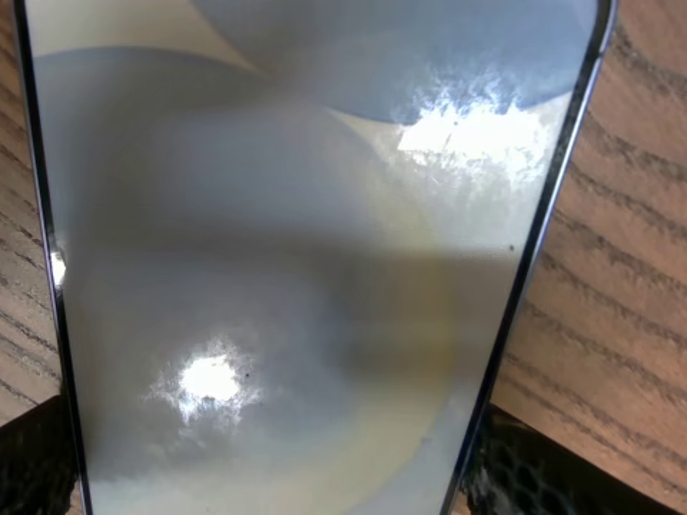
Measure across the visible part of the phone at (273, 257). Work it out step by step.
Physical span ≈ 8.4 cm
Edge pixels: (47, 257), (534, 257)
Span in pixels = 534 − 47 = 487 px
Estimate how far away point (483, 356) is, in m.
0.086
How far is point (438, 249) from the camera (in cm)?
7.7
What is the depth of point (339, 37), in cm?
6.4
